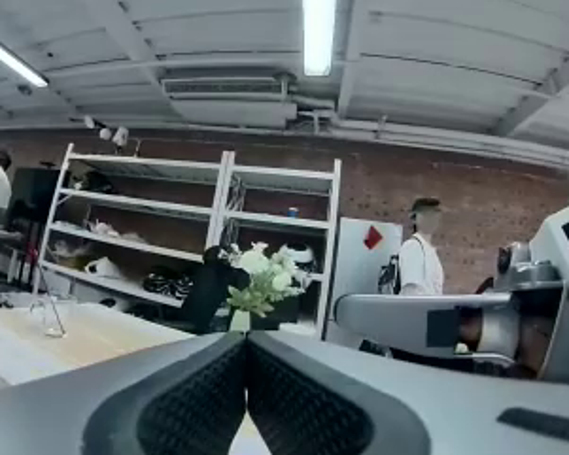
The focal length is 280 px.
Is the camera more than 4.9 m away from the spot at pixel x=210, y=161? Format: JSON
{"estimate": false}

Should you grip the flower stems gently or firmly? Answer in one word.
Gently

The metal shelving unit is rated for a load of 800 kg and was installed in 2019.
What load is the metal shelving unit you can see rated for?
The metal shelving unit is rated for a load of 800 kg.

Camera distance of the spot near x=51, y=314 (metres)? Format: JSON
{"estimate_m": 0.55}

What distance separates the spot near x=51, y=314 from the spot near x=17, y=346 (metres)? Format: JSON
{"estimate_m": 0.13}

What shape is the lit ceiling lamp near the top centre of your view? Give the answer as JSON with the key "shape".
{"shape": "long rectangle"}

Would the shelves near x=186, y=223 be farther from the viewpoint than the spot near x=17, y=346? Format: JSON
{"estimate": true}

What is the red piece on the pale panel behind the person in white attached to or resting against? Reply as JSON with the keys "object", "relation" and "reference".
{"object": "red piece", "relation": "on", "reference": "pale panel"}

